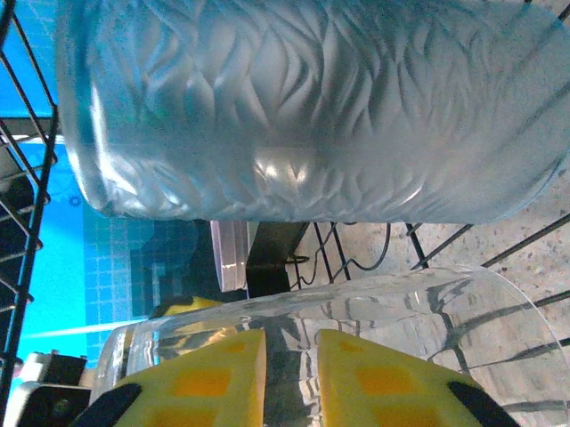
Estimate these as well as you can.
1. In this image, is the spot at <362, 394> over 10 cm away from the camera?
No
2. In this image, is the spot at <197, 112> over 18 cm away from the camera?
No
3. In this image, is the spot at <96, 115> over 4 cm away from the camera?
Yes
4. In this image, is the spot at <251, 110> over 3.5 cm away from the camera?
Yes
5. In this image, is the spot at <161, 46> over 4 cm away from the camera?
Yes
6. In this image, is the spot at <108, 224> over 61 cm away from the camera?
Yes
